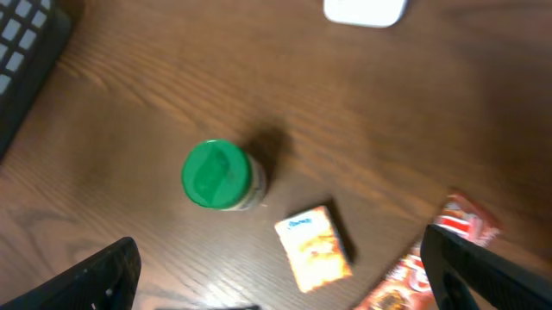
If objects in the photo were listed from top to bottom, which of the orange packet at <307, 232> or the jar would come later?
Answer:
the orange packet
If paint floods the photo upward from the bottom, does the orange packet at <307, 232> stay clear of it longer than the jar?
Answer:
no
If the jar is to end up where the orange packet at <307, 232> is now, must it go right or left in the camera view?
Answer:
right
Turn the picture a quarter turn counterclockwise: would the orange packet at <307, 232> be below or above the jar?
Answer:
above
